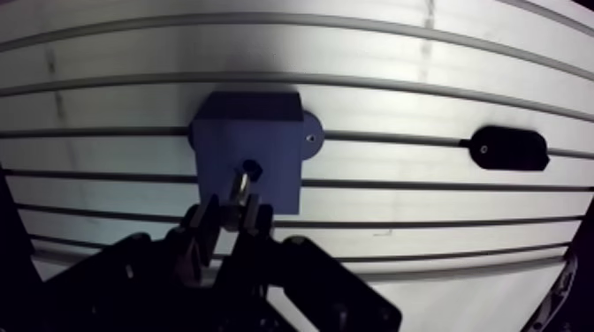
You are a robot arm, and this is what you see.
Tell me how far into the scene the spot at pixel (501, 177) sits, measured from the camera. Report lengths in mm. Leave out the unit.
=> 325
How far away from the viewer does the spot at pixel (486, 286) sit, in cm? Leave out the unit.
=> 39.8
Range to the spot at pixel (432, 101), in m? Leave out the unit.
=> 0.284
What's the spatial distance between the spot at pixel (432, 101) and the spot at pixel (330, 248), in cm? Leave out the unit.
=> 18.8
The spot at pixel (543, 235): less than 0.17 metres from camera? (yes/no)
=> No
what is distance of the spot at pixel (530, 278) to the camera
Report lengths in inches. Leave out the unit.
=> 15.7
